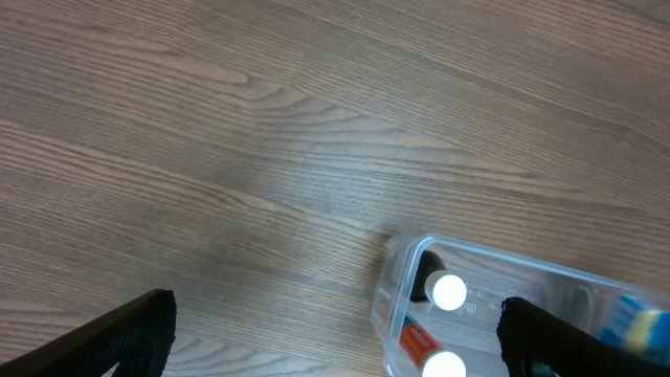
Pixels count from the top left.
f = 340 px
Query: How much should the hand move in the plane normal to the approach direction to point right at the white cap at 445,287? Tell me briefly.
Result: It's 3.6 inches right and 4.9 inches down.
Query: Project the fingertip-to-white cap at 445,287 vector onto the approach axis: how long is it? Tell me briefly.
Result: 5.7 inches from the fingertips.
